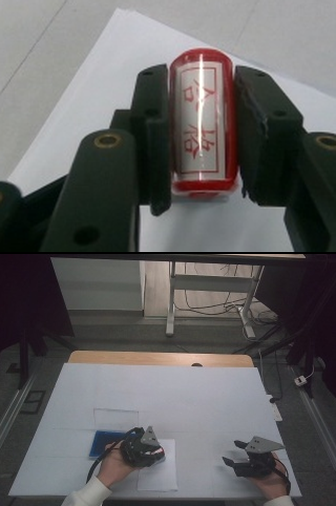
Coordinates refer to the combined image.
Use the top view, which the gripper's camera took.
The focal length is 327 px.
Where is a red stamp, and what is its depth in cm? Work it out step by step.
Location: (201, 125)
Edge pixels: (200, 48), (205, 192)
Apparent size = sqrt((205 - 200)^2 + (192 - 48)^2) = 144 px
Physical size: about 4.8 cm
Depth = focal length * physical size / apparent size = 327 * 4.8 / 144 = 10.9 cm
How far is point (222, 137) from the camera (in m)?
0.104
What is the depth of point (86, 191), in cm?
6.4
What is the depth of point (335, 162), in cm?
7.2
